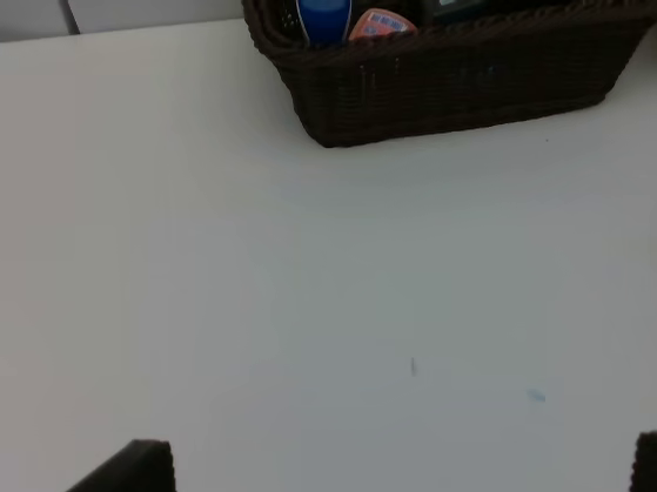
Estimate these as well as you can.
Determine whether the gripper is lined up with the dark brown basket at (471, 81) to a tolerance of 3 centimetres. No.
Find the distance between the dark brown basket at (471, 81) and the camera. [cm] 46.6 centimetres, roughly.
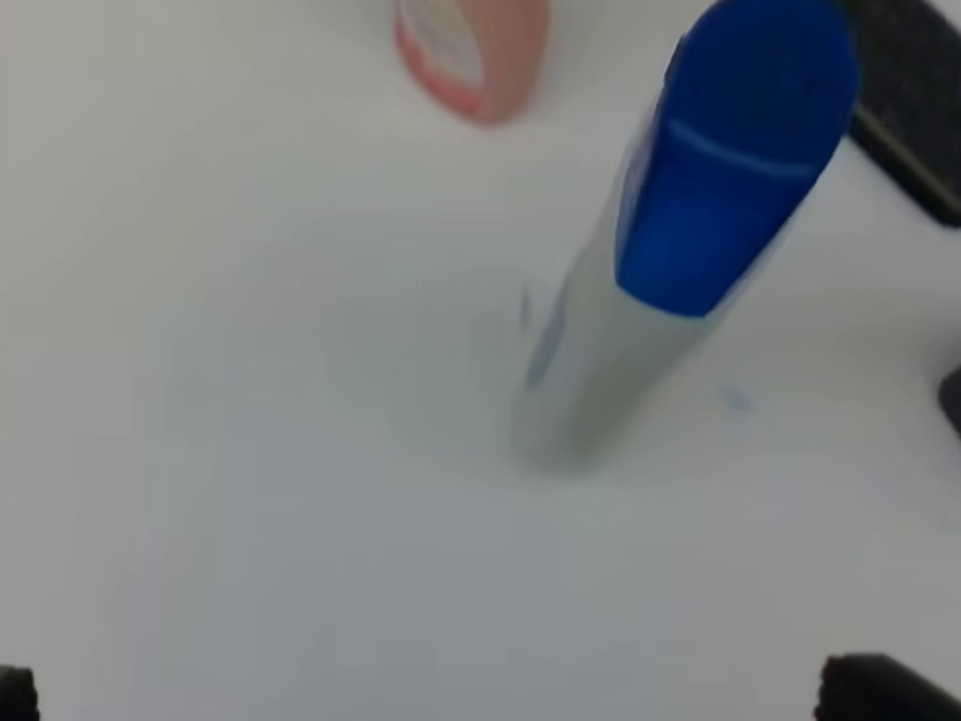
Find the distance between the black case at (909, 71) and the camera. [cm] 38.7 centimetres, roughly.
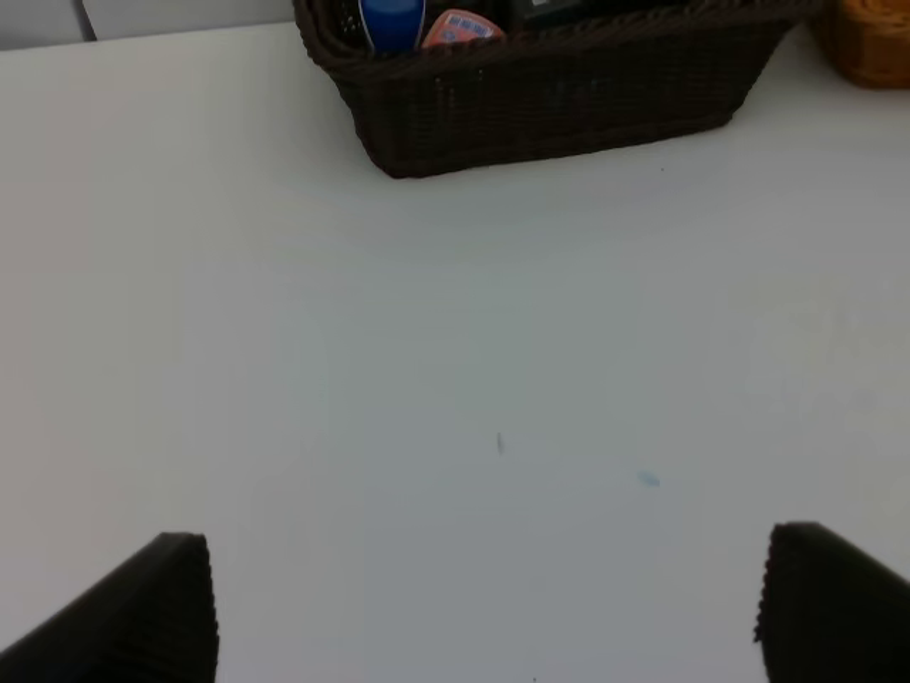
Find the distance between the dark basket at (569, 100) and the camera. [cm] 46.7 centimetres, roughly.
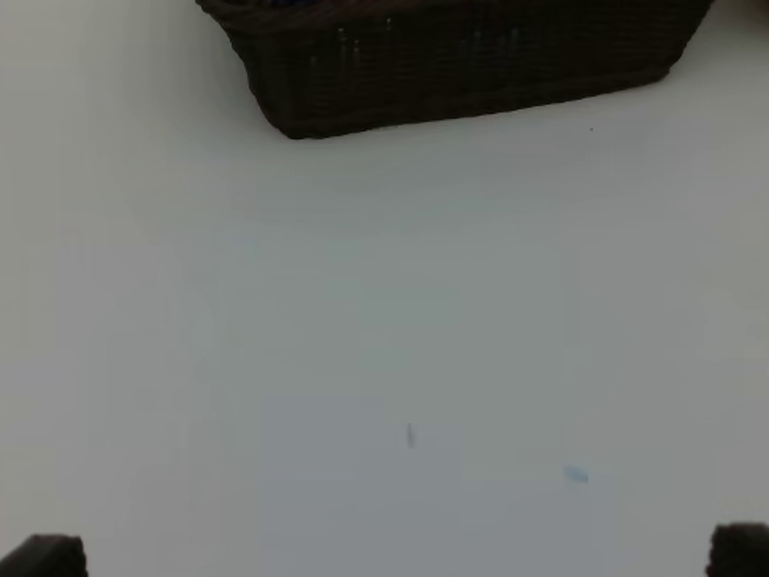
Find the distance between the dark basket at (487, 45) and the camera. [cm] 46.2 centimetres, roughly.
